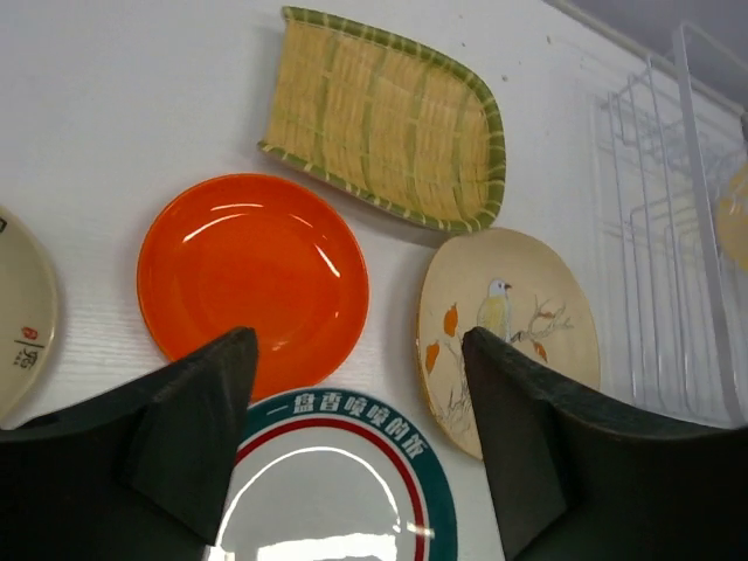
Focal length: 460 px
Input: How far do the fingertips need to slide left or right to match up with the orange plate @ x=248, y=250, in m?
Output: 0.080m to the left, approximately.
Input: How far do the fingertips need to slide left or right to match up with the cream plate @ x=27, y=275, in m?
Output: 0.181m to the left, approximately.
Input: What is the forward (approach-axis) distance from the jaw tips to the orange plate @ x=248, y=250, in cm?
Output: 13.0cm more.
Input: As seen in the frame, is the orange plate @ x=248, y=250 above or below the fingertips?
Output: The orange plate @ x=248, y=250 appears above the fingertips in the frame.
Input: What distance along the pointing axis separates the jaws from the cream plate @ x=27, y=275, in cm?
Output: 7.6cm forward.
